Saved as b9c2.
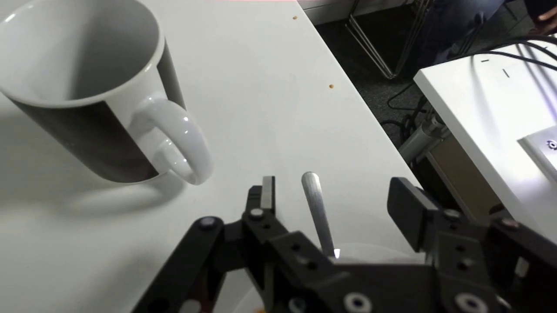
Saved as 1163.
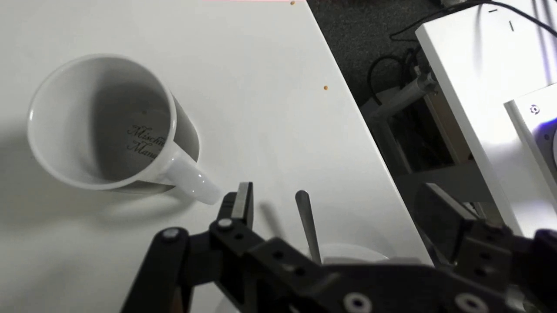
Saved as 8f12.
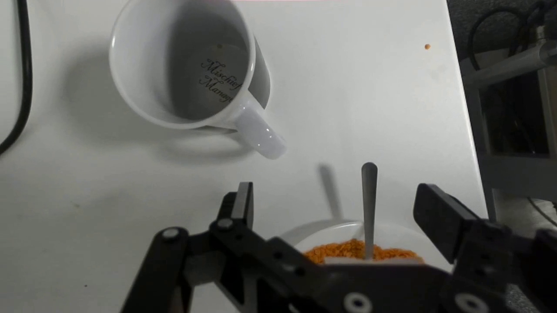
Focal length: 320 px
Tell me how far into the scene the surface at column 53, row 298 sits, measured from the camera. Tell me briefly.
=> Maybe 12.0 inches.
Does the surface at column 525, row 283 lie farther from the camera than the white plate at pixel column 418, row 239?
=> nope
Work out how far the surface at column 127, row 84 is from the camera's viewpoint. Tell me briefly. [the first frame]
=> Approximately 6.1 inches.
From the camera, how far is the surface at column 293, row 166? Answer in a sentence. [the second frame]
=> I'd estimate 11.9 inches.
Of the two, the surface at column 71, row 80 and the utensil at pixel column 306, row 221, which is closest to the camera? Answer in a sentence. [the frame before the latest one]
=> The surface at column 71, row 80 is closer.
